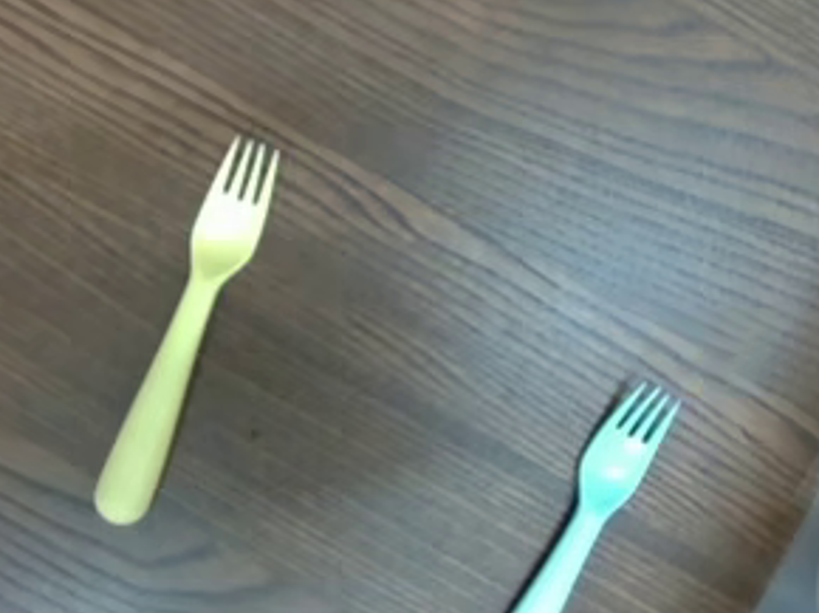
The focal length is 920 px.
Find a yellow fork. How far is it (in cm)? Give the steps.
Location: (227, 227)
Opposite edges: (117, 524), (259, 146)
Apparent size = √((259 - 117)² + (524 - 146)²) = 404 px
True size ≈ 16.0 cm
Distance = focal length · true size / apparent size = 920 · 16.0 / 404 = 36.4 cm
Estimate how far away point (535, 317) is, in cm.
37.5
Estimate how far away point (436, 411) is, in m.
0.374
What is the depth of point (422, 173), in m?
0.371
